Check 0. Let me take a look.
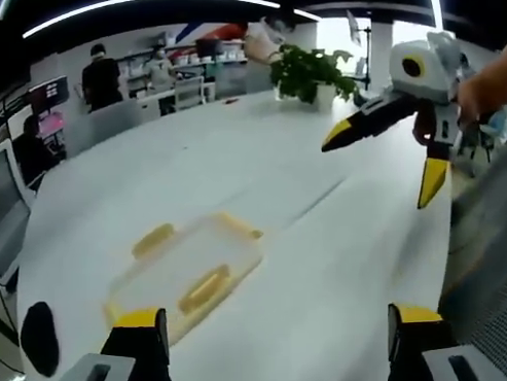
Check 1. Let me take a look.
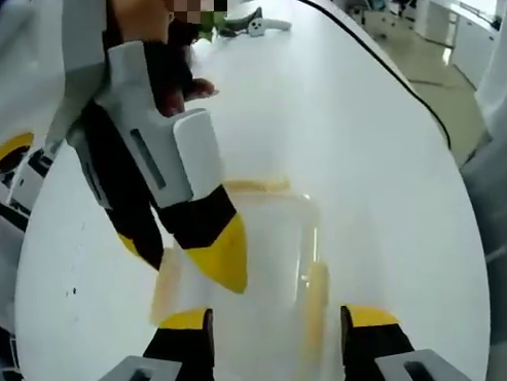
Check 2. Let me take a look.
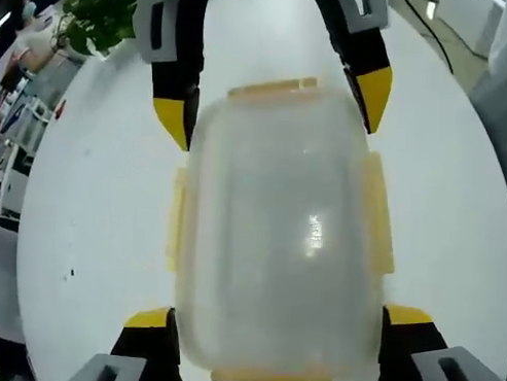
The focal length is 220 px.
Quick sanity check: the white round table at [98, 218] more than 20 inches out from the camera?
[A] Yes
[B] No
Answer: [B] No
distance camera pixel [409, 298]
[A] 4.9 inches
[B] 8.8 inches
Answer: [A] 4.9 inches
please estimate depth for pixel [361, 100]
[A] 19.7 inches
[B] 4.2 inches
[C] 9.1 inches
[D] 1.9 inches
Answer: [B] 4.2 inches
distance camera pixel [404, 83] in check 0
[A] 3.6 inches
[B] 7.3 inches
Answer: [B] 7.3 inches
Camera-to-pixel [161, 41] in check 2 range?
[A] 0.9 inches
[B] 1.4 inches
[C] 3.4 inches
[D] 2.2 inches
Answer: [C] 3.4 inches
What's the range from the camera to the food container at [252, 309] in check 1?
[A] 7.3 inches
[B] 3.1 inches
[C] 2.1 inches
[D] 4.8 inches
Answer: [A] 7.3 inches
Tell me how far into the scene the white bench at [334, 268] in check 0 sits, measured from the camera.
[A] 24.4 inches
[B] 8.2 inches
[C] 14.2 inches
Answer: [B] 8.2 inches
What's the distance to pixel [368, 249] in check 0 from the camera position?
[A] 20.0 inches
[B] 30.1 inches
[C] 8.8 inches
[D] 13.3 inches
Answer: [C] 8.8 inches
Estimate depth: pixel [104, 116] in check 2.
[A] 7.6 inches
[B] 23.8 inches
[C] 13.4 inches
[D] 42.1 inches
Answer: [C] 13.4 inches
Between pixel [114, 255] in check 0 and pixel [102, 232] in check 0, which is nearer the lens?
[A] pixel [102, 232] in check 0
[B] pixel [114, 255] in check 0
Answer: [B] pixel [114, 255] in check 0
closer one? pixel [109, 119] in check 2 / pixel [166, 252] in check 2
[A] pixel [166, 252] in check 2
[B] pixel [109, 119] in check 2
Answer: [A] pixel [166, 252] in check 2
